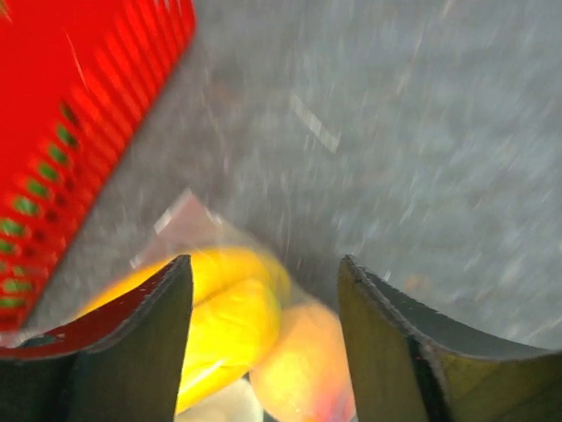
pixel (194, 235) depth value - 36.2 cm.
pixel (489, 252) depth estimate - 33.3 cm.
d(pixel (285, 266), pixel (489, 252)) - 16.4 cm.
